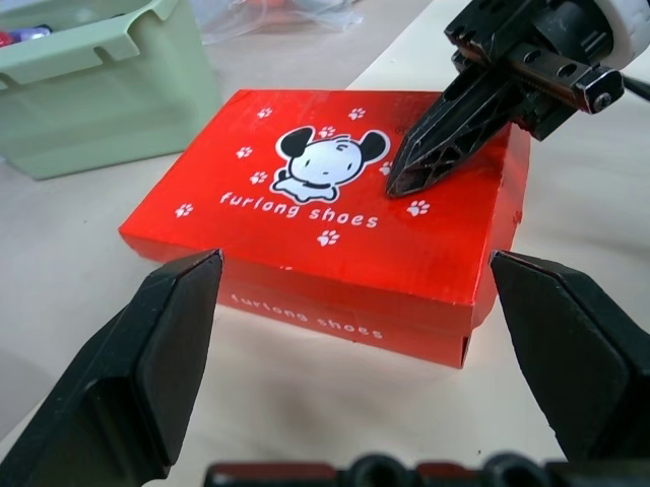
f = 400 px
Query: camera to point (621, 339) longer than camera to point (457, 314)?
Result: Nope
Query: camera to point (290, 193) longer than camera to point (150, 448)?
Result: Yep
Query: camera to point (449, 157) longer than camera to point (268, 153)?
Result: Nope
